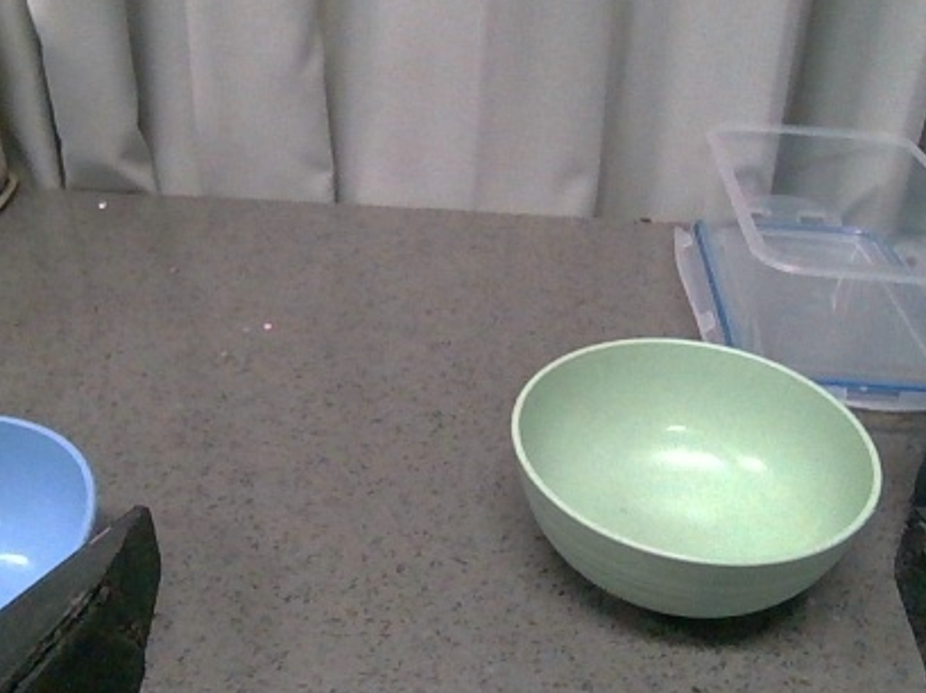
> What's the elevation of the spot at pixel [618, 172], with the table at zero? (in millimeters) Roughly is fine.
It's 30 millimeters up.
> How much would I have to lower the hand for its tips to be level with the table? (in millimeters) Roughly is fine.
The tips are 195 millimeters up.
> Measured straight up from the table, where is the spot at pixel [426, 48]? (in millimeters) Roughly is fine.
Its height is 121 millimeters.
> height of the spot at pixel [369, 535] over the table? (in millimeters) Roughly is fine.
It's 0 millimeters up.
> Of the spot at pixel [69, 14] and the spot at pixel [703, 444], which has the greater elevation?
It's the spot at pixel [69, 14].
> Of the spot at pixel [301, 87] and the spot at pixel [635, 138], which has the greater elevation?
It's the spot at pixel [301, 87].
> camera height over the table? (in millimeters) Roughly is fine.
It's 265 millimeters up.
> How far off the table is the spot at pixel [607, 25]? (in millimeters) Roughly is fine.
It's 138 millimeters up.
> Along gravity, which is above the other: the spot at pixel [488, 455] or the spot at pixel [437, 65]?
The spot at pixel [437, 65] is higher.
